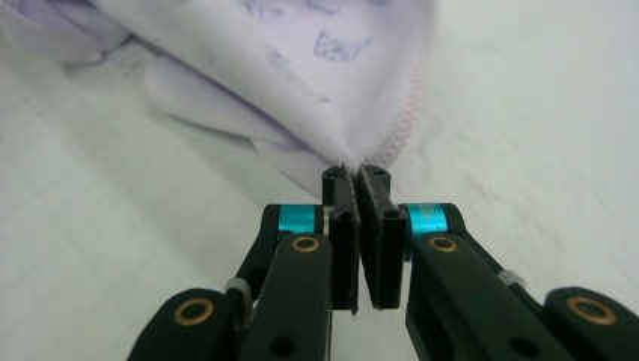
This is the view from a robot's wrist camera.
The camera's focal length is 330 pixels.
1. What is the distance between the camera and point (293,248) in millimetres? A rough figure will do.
68mm
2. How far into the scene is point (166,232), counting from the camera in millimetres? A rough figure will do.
153mm
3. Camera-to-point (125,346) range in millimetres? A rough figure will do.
128mm
